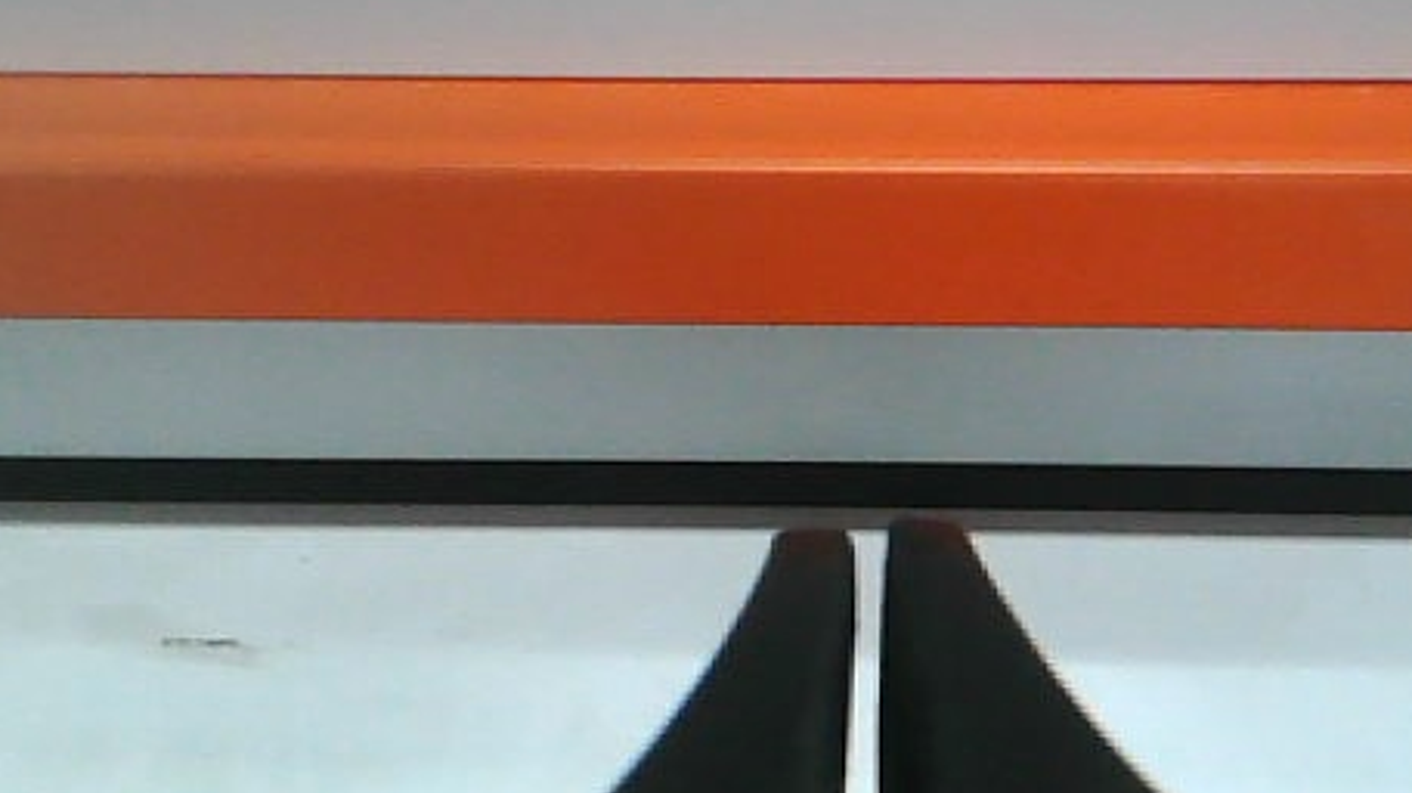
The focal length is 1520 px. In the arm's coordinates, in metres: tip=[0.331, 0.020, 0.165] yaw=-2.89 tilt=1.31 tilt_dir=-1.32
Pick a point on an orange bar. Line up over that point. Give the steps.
Orange bar: pixel (419, 199)
Going straight down, the gripper lands: below the image
Gap right in the image ≈ -0.057 m
Gap up in the image ≈ 0.083 m
Image right, in the arm's axes = (cos(yaw), sin(yaw)) = (cos(-2.89), sin(-2.89)) = (-0.969, -0.249)
Image up, in the arm's axes = (-sin(yaw), cos(yaw)) = (0.249, -0.969)
Move = gap right × image right + gap up × image up = -0.057 × (-0.969, -0.249) + 0.083 × (0.249, -0.969) = (0.076, -0.066) m
Target = tip + move = (0.331, 0.020) + (0.076, -0.066) = (0.407, -0.046) m
Length of the move = √(0.076² + (-0.066)²) = 0.101 m
Lined up before the move (within 0.02 m)? 0.101 ≥ 0.02, so no
